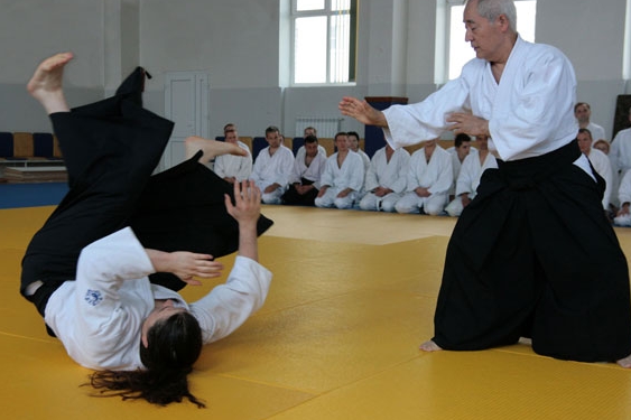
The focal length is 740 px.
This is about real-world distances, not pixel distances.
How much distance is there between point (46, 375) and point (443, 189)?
7789 millimetres

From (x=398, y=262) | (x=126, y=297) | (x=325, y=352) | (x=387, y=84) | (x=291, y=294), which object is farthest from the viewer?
(x=387, y=84)

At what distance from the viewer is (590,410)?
244 cm

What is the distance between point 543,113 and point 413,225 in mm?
5806

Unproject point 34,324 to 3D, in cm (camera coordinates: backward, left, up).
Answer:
(-347, 132, -54)

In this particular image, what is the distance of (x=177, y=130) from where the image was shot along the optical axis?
54.8 ft

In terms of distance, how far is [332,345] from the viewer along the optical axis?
321 centimetres

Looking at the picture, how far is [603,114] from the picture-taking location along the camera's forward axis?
11558 mm

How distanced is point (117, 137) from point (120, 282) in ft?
2.71

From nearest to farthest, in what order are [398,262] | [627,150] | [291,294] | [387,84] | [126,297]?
[126,297], [291,294], [398,262], [627,150], [387,84]

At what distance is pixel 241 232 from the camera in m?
3.07

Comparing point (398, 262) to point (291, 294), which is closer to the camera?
point (291, 294)

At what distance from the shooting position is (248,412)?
237cm

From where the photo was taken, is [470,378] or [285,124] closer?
[470,378]

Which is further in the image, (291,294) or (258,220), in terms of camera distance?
(291,294)

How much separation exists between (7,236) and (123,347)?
14.8 ft

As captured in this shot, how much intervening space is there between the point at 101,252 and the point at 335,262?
318cm

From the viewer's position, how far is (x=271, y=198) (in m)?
11.3

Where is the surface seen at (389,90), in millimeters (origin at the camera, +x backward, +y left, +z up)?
(-13224, -1321, 2141)

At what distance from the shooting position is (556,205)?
303 centimetres

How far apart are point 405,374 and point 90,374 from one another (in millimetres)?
1174

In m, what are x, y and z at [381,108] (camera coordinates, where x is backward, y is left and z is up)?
(-13.12, -1.17, 1.81)

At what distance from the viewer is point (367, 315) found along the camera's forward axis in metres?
3.79
